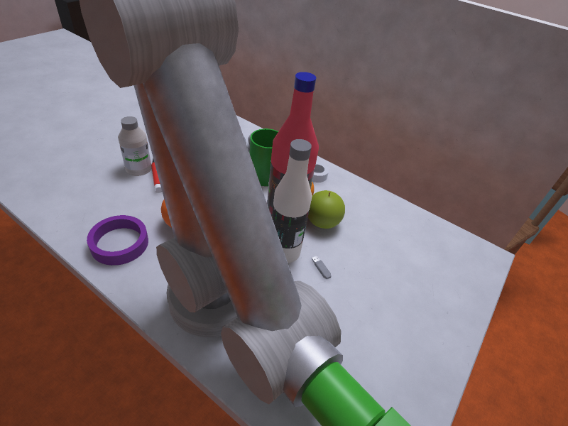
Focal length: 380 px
Operator: The plug @ (321,268) to the bottle @ (134,148), how far? Use a full sentence.
Robot: As the crow flies, the plug @ (321,268) to the bottle @ (134,148) is 17.3 inches.
Operator: The marker @ (155,178) vs the spot at pixel (228,188): how much deeper into the scene is the first? Use a full sentence.
Robot: The distance from the camera to the marker @ (155,178) minus the distance to the spot at pixel (228,188) comes out to 15.7 inches.
Operator: Please tell me the depth of the spot at pixel (124,157) as seen from the camera. Use a full sentence.
Robot: The distance from the camera to the spot at pixel (124,157) is 30.7 inches.
